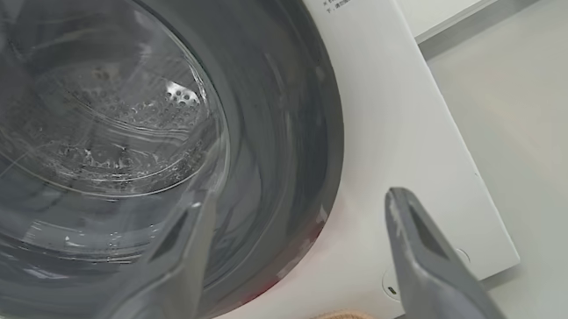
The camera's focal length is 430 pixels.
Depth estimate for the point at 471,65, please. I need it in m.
0.964 metres

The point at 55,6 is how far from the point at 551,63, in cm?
83.0 centimetres

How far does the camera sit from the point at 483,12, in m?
1.015 metres

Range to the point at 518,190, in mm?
648 millimetres

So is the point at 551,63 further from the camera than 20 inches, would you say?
yep

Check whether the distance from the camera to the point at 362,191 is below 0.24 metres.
nope

